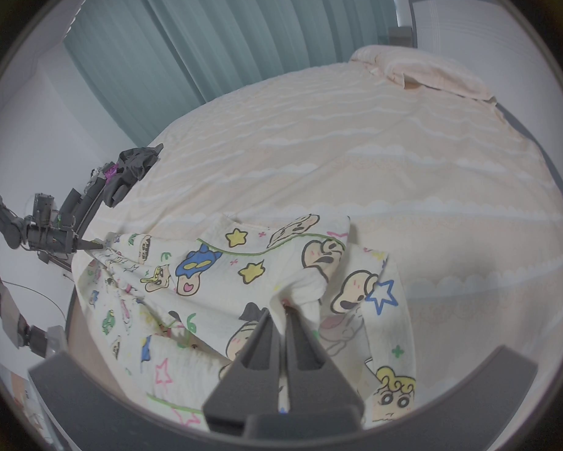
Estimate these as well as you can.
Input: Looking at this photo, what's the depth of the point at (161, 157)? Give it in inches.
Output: roughly 19.3 in
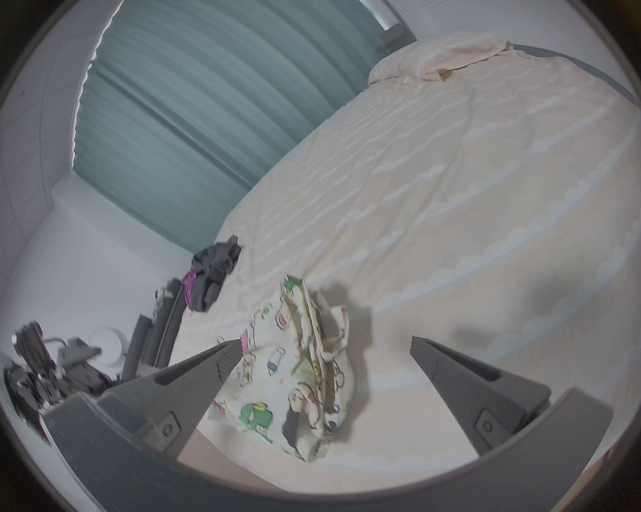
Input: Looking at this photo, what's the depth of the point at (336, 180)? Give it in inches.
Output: roughly 15.3 in
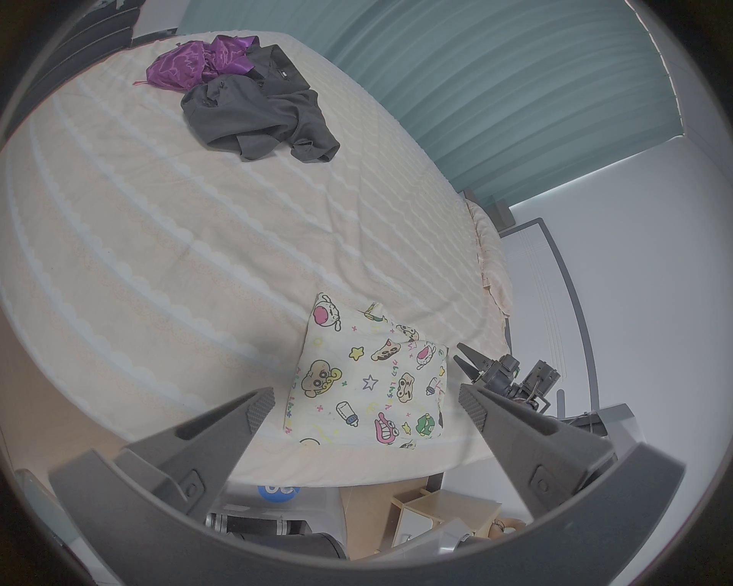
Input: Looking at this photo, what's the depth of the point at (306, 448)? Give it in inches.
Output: roughly 8.2 in
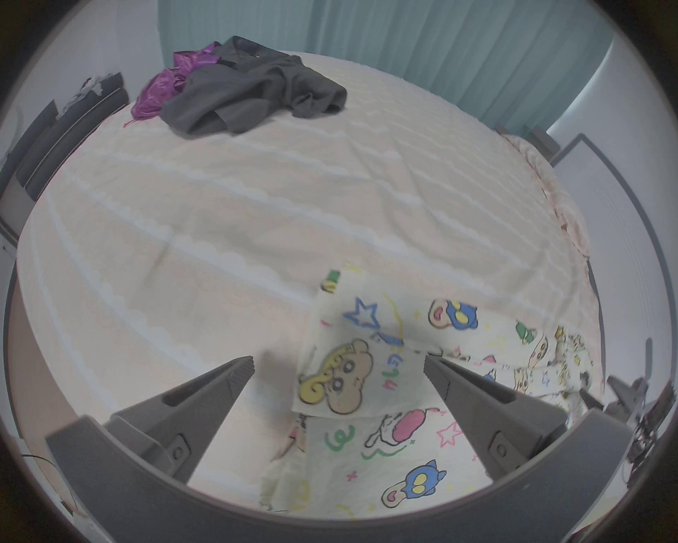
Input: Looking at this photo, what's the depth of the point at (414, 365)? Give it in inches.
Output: roughly 4.6 in
